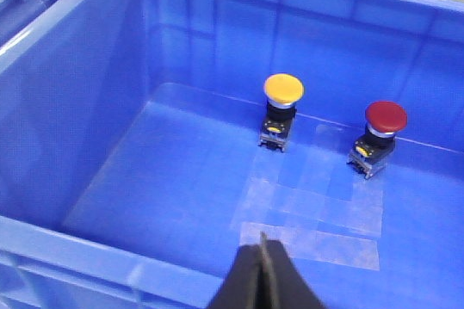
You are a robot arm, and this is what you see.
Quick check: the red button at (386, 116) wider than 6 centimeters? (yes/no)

no

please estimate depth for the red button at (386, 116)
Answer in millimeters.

Estimated at 395 millimeters.

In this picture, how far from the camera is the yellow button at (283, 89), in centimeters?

40.6 centimeters from the camera.

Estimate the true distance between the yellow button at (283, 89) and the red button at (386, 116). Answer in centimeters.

roughly 9.9 centimeters

